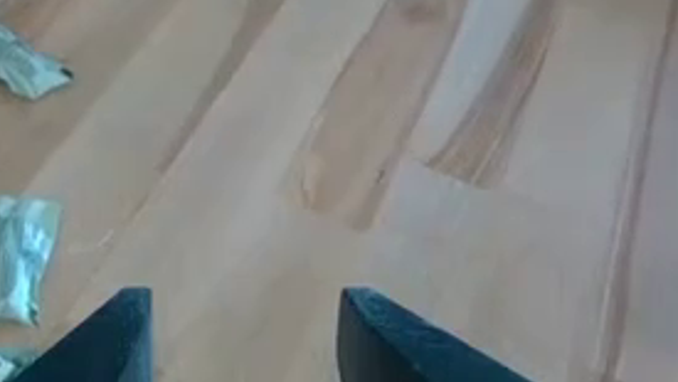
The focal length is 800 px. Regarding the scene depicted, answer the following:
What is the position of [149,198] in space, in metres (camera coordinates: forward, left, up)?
(0.324, 0.079, -0.003)

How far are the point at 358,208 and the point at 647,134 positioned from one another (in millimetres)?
152

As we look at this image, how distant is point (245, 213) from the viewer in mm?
330

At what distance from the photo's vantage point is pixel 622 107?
0.416m

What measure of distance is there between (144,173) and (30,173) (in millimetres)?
47

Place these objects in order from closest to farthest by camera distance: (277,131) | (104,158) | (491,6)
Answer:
(104,158) < (277,131) < (491,6)

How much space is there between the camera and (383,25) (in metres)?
0.422

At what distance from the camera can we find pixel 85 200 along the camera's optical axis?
31.7cm

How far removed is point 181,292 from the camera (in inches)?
11.88

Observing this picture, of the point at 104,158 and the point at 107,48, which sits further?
the point at 107,48

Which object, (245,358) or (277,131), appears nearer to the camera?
(245,358)

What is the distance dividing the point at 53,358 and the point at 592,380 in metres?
0.273

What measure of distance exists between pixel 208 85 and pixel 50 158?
0.084m

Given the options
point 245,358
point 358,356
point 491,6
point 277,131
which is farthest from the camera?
point 491,6

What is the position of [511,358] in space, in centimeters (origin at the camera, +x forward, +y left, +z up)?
(31.6, -6.2, -6.3)

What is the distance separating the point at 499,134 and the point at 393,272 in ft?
0.322

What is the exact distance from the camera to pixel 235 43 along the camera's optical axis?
39.1 cm

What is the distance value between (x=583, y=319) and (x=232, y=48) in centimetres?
19.6

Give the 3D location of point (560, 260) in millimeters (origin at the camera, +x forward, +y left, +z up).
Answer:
(350, -88, -28)

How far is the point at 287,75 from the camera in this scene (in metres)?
0.385

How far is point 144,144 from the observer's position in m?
0.341

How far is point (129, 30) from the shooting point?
38.3 centimetres

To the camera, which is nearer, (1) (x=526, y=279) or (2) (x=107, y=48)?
(1) (x=526, y=279)
